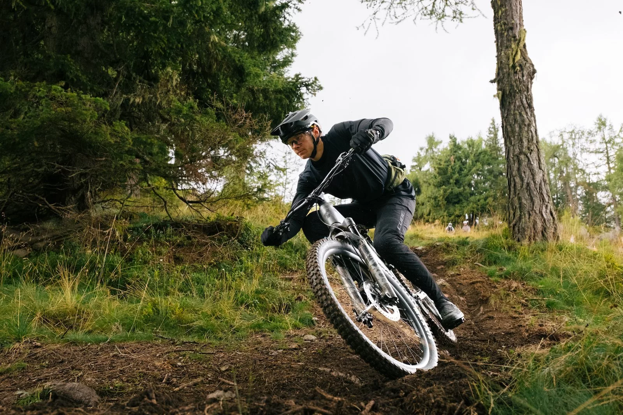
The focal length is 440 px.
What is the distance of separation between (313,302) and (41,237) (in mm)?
4198

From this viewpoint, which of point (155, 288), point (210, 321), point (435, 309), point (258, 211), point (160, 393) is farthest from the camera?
point (258, 211)

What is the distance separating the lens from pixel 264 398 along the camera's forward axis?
1.90 metres

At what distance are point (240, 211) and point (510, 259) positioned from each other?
5124 millimetres

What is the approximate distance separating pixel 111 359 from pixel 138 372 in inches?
17.8

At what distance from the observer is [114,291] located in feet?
18.7

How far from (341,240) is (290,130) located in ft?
3.05

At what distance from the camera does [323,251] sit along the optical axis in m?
2.95

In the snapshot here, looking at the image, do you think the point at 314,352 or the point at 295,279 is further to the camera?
the point at 295,279

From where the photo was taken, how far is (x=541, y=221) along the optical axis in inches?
279

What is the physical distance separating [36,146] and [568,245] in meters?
7.64

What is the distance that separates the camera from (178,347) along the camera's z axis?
389 cm

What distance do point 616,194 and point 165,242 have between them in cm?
4114

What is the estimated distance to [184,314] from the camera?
4.66 m

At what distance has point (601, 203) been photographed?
3997 cm

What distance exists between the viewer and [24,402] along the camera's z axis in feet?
8.35

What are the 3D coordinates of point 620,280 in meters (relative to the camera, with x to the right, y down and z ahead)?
(3.54, 0.83, 5.02)

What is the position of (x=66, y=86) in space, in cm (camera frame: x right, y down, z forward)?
(-380, -188, 680)

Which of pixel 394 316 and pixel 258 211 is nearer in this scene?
pixel 394 316

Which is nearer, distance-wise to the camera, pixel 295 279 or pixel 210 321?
pixel 210 321

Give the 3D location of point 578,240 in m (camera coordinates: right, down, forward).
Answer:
(4.30, 0.53, 7.07)

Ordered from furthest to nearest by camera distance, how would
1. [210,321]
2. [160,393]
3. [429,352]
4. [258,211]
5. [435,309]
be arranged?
[258,211]
[210,321]
[435,309]
[429,352]
[160,393]

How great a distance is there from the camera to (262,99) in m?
9.29
